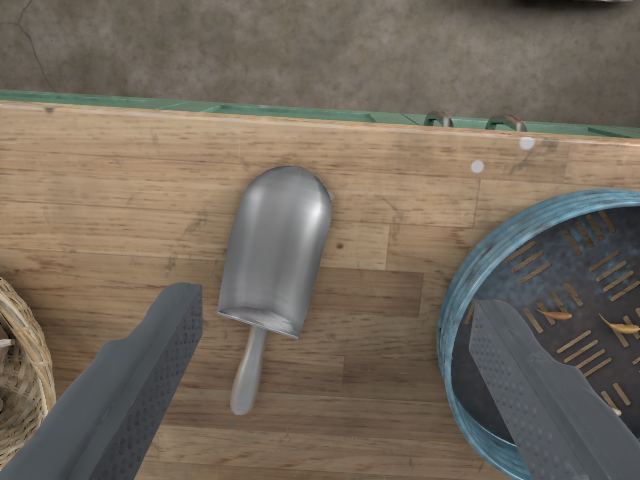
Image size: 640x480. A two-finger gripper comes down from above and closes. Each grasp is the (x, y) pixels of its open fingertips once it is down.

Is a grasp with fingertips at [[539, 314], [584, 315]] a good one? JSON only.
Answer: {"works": false, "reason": "slips"}

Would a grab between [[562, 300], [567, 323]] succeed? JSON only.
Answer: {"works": true}

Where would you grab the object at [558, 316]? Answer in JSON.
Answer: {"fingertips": [[559, 291], [565, 333]]}

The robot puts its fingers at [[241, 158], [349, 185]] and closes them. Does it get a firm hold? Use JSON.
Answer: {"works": false, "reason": "slips"}

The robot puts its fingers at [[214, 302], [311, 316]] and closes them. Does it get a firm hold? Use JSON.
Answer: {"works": true}

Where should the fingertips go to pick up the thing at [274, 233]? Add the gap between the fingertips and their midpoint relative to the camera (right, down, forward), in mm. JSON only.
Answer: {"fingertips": [[214, 276], [317, 301]], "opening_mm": 90, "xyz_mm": [-45, 42, 468]}

